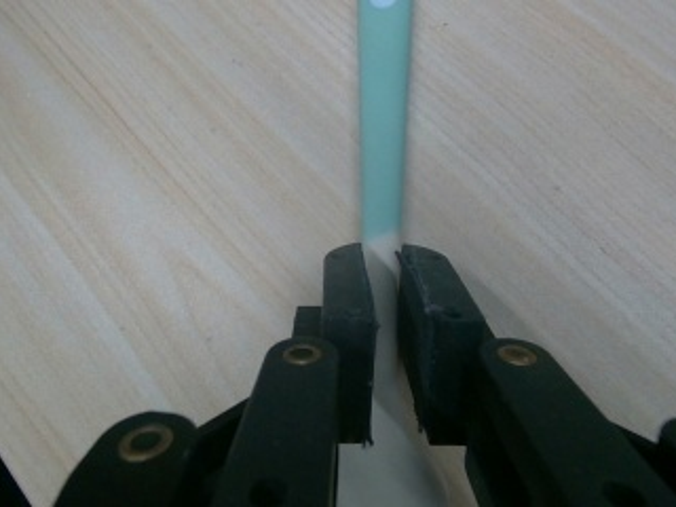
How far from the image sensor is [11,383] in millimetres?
119

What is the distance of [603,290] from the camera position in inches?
4.24

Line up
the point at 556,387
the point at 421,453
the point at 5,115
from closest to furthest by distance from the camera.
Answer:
the point at 556,387
the point at 421,453
the point at 5,115

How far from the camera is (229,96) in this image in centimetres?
12.9

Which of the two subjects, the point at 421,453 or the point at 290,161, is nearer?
the point at 421,453

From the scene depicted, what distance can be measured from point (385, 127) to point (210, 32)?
0.201 ft

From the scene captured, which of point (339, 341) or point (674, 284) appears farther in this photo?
point (674, 284)

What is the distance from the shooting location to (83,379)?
0.117 metres

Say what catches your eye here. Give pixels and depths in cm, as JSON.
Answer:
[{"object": "handle", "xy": [383, 117], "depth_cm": 12.0}]

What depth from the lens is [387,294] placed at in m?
0.095

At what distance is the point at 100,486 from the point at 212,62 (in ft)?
0.380

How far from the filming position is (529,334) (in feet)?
0.353

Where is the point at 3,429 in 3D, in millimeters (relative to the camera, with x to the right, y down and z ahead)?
(-85, 45, 117)

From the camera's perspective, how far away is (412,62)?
12.5 centimetres

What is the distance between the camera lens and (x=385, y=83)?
0.122 m

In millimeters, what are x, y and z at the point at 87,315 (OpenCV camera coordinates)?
(-66, 16, 120)

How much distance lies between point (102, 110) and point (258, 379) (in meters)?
0.107

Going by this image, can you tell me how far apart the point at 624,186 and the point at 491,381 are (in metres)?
0.077
